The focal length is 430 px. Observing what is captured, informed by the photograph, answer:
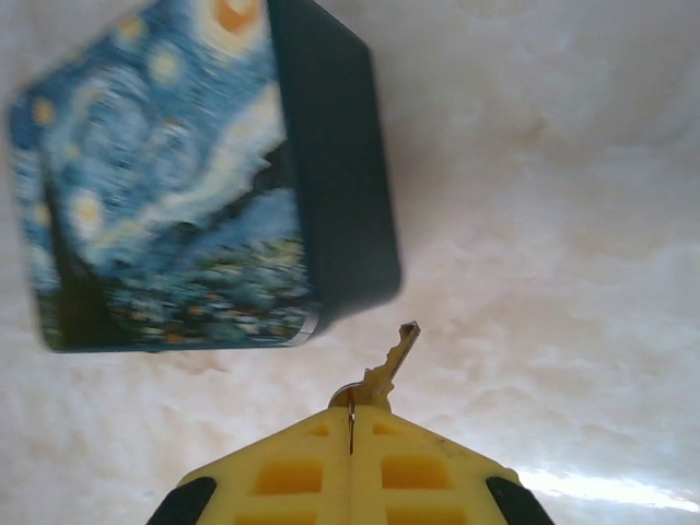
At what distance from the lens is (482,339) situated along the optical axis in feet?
0.593

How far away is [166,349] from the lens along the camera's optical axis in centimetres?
16.8

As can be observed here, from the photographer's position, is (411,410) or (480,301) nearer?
(480,301)

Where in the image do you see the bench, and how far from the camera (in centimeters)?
(547,219), 16.5 centimeters

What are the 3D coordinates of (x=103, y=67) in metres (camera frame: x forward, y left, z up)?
(0.170, 0.099, 0.080)

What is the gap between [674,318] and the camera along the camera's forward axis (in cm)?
14.7

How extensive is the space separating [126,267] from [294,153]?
93 mm

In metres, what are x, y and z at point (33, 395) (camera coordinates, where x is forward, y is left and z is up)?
(0.383, 0.285, -0.115)

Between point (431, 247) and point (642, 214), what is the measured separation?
0.078 metres

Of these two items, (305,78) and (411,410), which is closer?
(305,78)

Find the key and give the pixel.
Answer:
(393, 359)

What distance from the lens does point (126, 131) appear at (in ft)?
0.548

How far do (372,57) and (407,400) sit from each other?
15.9 centimetres

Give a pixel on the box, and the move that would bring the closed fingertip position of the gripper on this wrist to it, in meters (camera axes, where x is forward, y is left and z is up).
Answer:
(165, 176), offset (0.065, 0.069, 0.069)

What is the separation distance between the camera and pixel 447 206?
0.601 feet

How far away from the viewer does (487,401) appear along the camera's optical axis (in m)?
0.182

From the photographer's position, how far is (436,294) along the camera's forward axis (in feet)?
0.621

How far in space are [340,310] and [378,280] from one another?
3.3cm

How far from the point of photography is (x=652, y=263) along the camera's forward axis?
14.9 cm

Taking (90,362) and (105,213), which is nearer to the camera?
(105,213)
